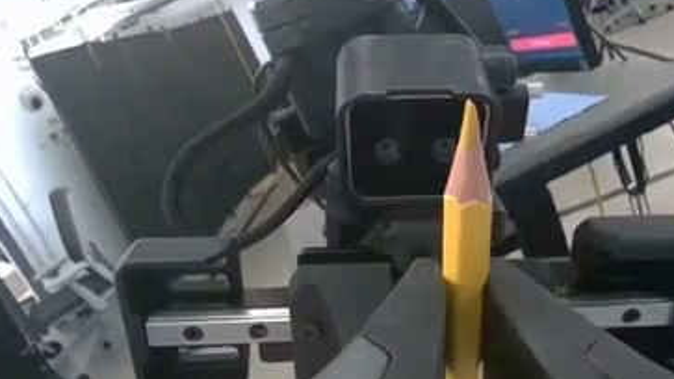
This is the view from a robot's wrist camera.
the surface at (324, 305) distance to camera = 17.2 cm
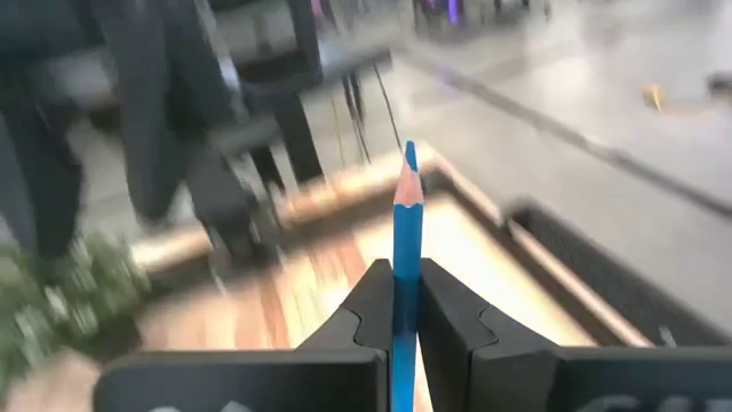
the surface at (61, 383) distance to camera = 51.5 cm
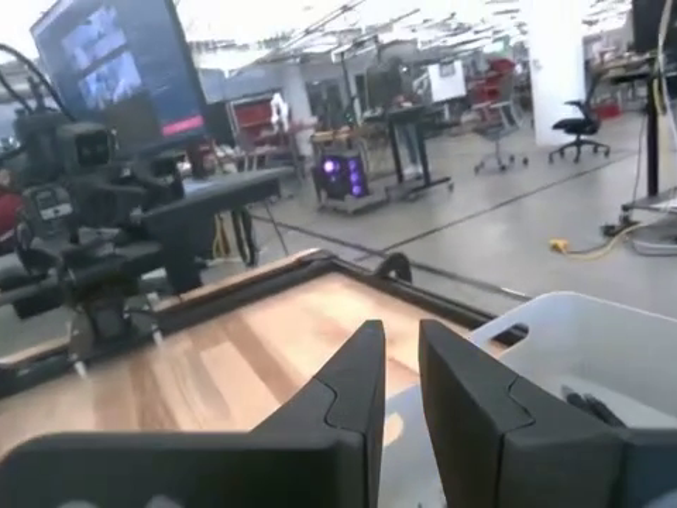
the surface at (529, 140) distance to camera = 559.9 cm
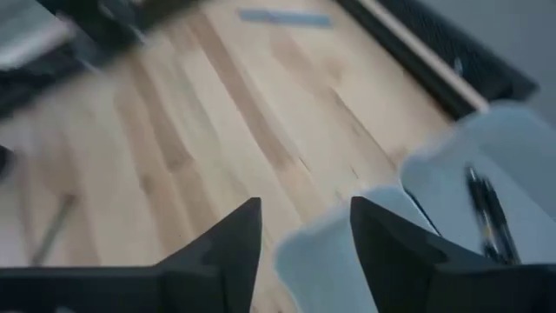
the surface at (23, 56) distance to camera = 55.9 cm
